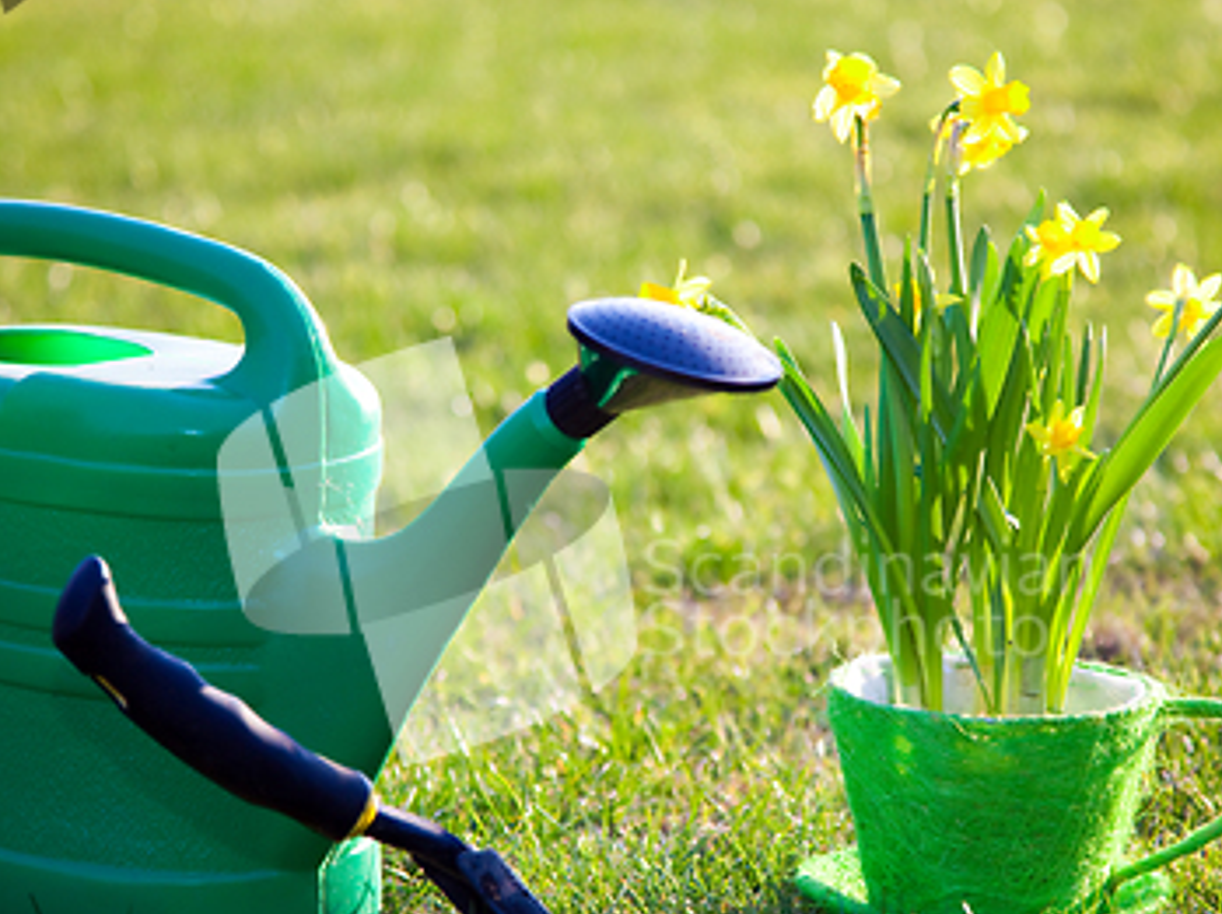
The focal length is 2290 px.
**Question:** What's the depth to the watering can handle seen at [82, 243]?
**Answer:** 4 feet.

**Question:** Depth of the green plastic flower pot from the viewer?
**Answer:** 4 feet.

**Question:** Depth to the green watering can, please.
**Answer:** 4 feet.

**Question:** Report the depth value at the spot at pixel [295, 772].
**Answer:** 4 feet.

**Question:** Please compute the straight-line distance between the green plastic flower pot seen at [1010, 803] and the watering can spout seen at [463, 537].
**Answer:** 1 foot.

